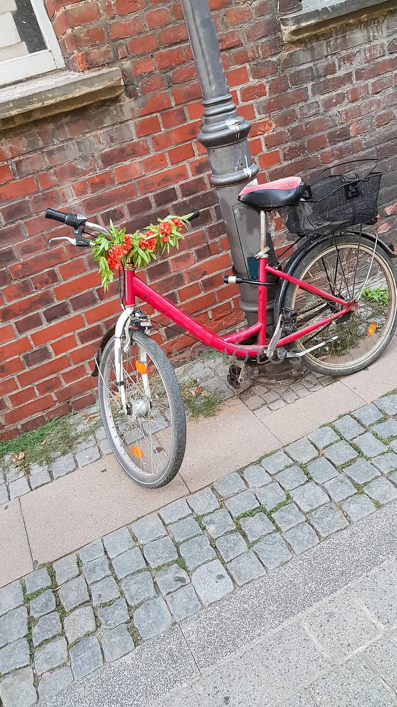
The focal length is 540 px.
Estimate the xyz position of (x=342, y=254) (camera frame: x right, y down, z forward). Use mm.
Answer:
(831, -569, 3094)

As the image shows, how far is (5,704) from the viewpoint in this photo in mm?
2016

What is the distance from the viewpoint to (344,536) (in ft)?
7.39

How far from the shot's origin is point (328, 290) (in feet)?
12.3

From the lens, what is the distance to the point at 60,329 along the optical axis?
11.3ft

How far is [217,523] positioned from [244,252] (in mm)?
1405

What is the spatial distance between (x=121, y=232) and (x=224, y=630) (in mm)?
1727

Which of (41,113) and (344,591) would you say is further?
(41,113)

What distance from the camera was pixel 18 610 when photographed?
2363 mm

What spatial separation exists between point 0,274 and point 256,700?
255 centimetres

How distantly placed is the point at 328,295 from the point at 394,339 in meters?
0.74

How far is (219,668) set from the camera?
1911mm

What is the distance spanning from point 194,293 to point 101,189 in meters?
0.92

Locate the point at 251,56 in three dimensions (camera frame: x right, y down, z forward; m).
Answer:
(0.32, -1.81, 3.28)

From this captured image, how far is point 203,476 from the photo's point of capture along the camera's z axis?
279cm

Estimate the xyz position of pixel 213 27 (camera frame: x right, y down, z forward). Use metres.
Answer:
(0.07, -1.54, 2.53)

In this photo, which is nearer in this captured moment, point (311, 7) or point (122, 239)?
point (122, 239)

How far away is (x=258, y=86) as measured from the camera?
3346 mm

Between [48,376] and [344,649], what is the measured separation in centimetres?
240

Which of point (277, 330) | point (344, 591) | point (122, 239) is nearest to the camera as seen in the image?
point (344, 591)

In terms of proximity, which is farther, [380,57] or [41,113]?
[380,57]

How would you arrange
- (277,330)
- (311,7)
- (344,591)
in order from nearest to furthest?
(344,591) < (277,330) < (311,7)

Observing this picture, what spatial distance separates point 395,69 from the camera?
366 cm
